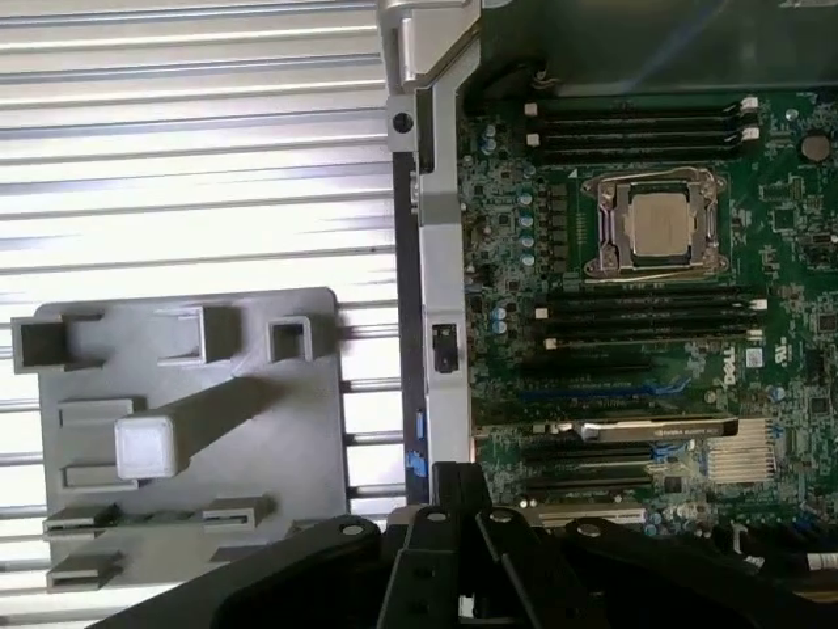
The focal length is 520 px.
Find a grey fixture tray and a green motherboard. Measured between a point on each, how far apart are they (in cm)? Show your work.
Grey fixture tray: at (254, 359), depth ≈ 37.1 cm
Green motherboard: at (650, 236), depth ≈ 35.0 cm
Difference in the image plane ≈ 28.9 cm
Depth difference = 37.1 - 35.0 = 2.1 cm
Distance = √(difference in the image plane² + depth difference²) = √(28.9² + 2.1²) = 29.0 cm
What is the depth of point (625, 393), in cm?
35.6
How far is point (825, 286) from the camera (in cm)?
35.6
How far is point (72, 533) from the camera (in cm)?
35.0
